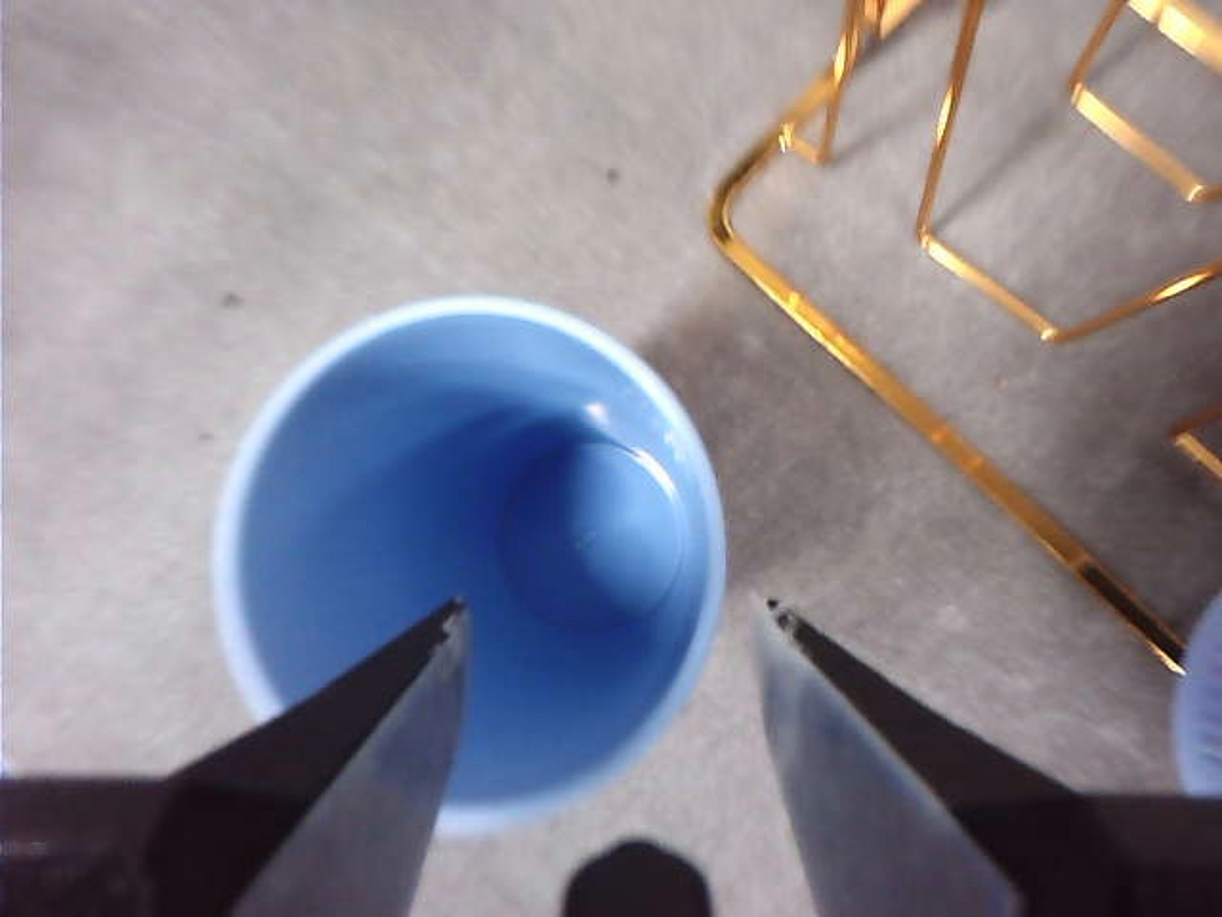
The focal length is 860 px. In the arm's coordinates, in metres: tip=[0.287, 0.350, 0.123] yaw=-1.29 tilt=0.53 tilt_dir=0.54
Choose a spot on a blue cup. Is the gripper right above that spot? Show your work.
Blue cup: pixel (472, 447)
Going straight down, the gripper lands at: (673, 603)
Gap right in the picture ~ -0.046 m
Gap up in the picture ~ 0.036 m
Picture right, in the arm's axes = (cos(yaw), sin(yaw)) = (cos(-1.29), sin(-1.29)) = (0.277, -0.961)
Picture up, in the arm's axes = (-sin(yaw), cos(yaw)) = (0.961, 0.277)
Move = gap right * picture right + gap up * picture up = -0.046 * (0.277, -0.961) + 0.036 * (0.961, 0.277) = (0.022, 0.054) m
Goal = tip + move = (0.287, 0.350) + (0.022, 0.054) = (0.309, 0.404) m
Distance to move = sqrt(0.022**2 + 0.054**2) = 0.058 m
Lined up (within 0.02 m)? 0.058 >= 0.02, so no
